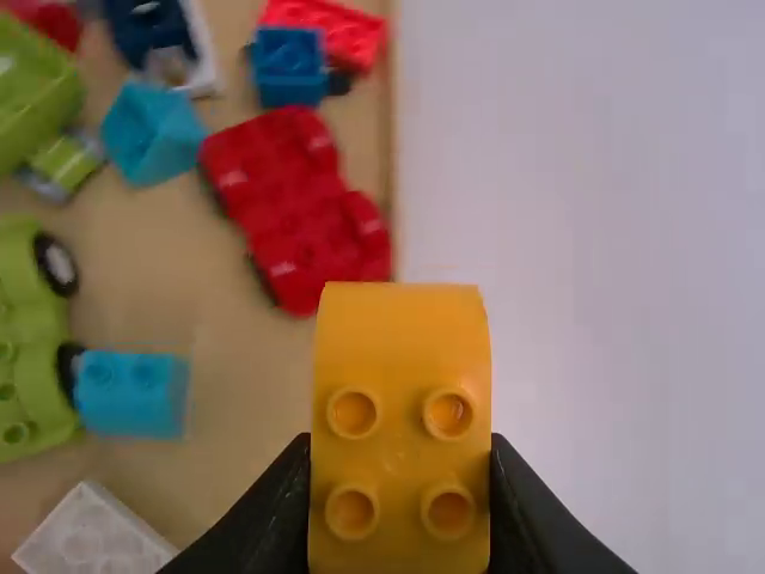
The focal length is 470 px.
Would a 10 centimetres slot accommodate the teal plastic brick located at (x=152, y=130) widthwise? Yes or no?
yes
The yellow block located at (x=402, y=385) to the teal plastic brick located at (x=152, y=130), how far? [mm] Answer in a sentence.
The direct distance between the yellow block located at (x=402, y=385) and the teal plastic brick located at (x=152, y=130) works out to 181 millimetres.
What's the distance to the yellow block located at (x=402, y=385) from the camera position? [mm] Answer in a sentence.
Relative to the camera, the yellow block located at (x=402, y=385) sits at a depth of 85 millimetres.
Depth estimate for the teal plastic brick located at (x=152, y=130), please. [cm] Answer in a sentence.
The teal plastic brick located at (x=152, y=130) sits 20.2 centimetres from the camera.
